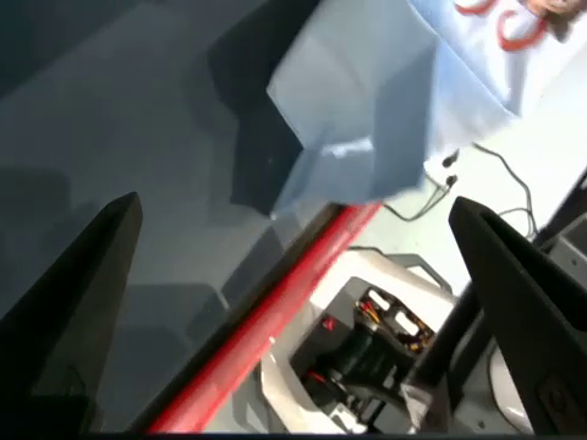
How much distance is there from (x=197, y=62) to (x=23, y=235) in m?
0.12

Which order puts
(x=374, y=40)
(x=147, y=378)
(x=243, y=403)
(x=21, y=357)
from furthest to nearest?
1. (x=243, y=403)
2. (x=147, y=378)
3. (x=374, y=40)
4. (x=21, y=357)

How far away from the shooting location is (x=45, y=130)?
176mm

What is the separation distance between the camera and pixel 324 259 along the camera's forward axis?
217mm

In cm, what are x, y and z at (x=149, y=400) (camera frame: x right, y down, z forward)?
(-6.3, 7.9, 17.1)

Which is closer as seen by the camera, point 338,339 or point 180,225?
point 180,225

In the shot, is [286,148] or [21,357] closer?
[21,357]

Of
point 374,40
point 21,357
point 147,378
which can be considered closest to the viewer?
point 21,357

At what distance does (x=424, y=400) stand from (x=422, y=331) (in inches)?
27.75

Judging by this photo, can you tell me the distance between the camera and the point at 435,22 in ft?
0.40

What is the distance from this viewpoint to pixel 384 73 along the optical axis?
0.451 ft

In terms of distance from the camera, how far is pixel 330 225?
21.5 centimetres

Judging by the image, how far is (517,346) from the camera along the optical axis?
0.320ft

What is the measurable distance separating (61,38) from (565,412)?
0.23 metres

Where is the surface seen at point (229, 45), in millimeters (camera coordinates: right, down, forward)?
(-34, -91, 210)

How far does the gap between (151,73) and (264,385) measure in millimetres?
840

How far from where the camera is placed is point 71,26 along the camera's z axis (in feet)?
0.61

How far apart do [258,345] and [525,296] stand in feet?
0.44

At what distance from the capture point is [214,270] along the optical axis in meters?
0.19

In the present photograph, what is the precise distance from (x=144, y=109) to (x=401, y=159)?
128 millimetres

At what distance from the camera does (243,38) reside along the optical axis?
21.4 cm

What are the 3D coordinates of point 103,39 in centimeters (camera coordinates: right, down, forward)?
(-9.3, -8.8, 19.1)

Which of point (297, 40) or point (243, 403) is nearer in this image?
point (297, 40)
